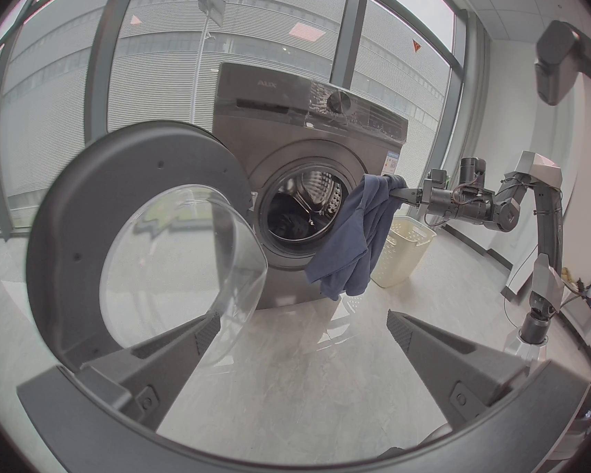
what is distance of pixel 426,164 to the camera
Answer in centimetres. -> approximately 170.3 centimetres
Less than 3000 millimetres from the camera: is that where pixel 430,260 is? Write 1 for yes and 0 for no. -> 1
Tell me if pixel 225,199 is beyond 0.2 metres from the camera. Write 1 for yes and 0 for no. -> 1
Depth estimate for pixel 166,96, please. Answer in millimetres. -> approximately 722 millimetres
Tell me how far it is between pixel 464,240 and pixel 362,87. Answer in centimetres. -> approximately 225.4 centimetres
